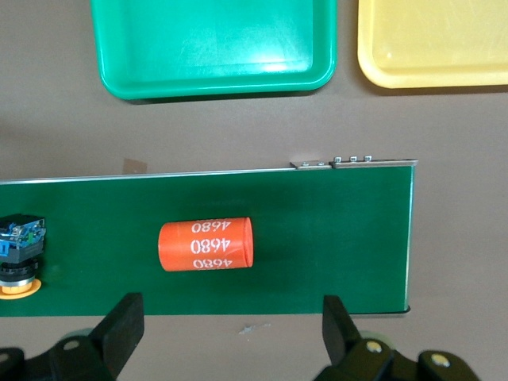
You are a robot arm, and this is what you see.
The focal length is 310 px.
> To point the jaws dead-on at the orange cylinder, how much should they move horizontally and vertically in the tool frame?
0.028 metres left, then 0.007 metres up
> depth of the orange cylinder
0.250 metres
